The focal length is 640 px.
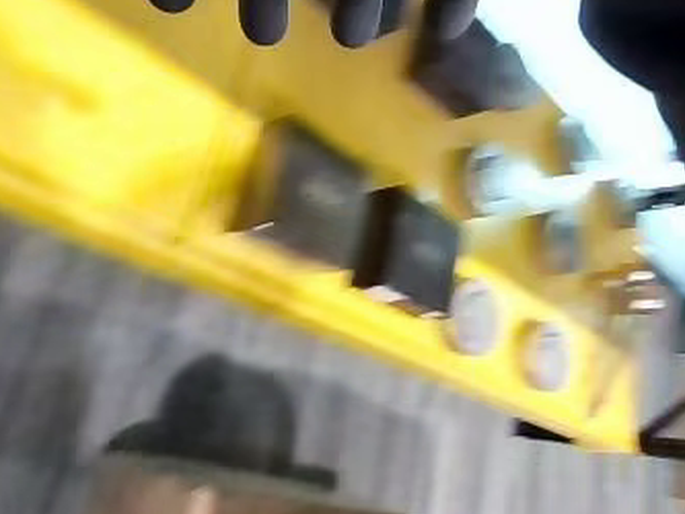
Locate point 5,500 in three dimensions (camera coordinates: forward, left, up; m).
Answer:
(0.683, 0.361, -0.260)

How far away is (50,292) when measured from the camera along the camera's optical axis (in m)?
0.72

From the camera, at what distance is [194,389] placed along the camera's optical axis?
0.84 meters

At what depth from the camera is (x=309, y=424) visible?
3.205 ft

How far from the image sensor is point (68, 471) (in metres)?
0.73

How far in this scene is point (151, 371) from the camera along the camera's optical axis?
0.80m

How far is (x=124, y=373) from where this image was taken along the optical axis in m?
0.78

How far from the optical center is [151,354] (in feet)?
2.63

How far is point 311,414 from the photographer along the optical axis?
3.203 ft

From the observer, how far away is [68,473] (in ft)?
2.40

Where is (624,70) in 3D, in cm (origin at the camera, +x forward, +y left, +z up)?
(9.9, -4.2, 2.8)
